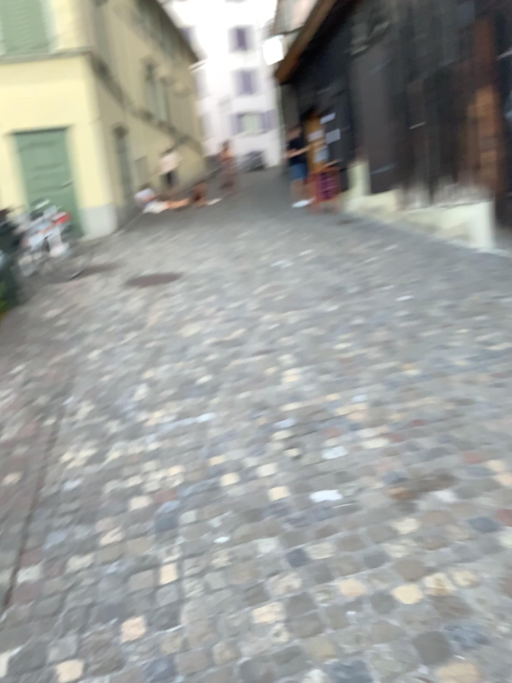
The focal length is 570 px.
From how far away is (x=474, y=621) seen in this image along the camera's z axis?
63.5 inches

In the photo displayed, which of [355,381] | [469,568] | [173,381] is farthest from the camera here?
[173,381]

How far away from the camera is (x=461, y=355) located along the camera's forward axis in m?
3.64

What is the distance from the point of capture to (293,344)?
4.25m

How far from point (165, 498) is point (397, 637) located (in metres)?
1.15

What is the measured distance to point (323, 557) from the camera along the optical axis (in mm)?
1950

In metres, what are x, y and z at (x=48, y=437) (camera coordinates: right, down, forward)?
(-1.15, 0.57, 3.19)

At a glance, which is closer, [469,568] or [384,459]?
[469,568]

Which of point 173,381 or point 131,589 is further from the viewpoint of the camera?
point 173,381

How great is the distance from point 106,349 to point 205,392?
1448 millimetres

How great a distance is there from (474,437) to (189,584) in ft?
4.77

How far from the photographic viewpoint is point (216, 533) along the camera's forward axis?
7.07 ft

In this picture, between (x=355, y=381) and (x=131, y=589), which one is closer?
(x=131, y=589)

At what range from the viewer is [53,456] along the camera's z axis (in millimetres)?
2957

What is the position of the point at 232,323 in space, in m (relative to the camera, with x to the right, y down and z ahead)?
(-0.20, -0.10, 4.98)

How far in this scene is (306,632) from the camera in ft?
5.43

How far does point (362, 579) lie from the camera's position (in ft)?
6.00

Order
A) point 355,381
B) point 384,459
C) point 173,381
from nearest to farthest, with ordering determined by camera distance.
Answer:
point 384,459 → point 355,381 → point 173,381

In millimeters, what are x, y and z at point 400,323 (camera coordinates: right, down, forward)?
(1125, -86, 4449)

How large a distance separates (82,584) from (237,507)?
0.64 metres

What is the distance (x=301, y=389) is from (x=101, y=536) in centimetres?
153

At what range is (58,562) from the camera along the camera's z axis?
212 centimetres

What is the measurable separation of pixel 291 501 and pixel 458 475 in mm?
695
